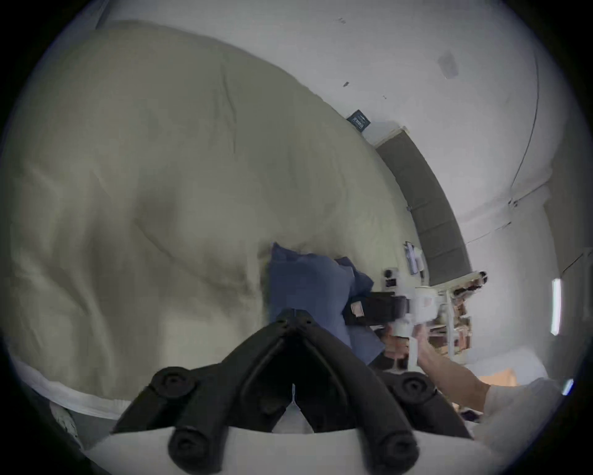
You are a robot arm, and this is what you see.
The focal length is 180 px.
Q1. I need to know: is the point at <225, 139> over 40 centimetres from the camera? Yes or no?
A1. no

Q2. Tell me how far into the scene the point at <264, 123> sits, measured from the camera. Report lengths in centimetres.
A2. About 27.3 centimetres from the camera.

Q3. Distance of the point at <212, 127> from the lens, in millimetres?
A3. Somewhere near 188 millimetres.

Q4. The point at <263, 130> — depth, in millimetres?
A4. I'd estimate 265 millimetres.

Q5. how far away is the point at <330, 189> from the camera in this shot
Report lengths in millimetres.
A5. Roughly 347 millimetres.

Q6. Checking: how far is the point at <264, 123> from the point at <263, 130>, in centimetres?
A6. I'd say 2.2 centimetres.

